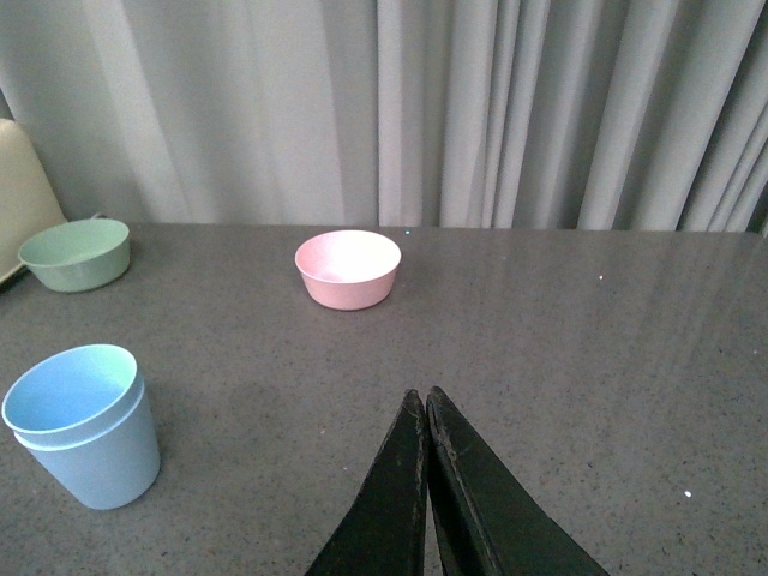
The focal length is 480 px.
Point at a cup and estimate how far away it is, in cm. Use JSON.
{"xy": [76, 411], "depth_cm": 34.1}
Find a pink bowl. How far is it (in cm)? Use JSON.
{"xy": [348, 267], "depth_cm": 60.2}
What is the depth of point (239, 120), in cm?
65.4
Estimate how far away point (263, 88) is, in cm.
62.0
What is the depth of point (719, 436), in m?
0.39
